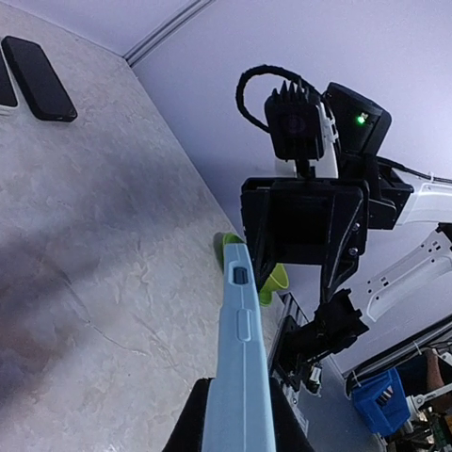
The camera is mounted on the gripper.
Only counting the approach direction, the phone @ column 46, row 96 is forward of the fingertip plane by 31.5 cm.
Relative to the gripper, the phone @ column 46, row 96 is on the left.
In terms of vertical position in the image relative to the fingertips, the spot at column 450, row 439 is further down.
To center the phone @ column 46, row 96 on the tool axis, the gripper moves 22.4 cm to the left and 7.9 cm up.
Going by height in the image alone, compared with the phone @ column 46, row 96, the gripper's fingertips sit lower.
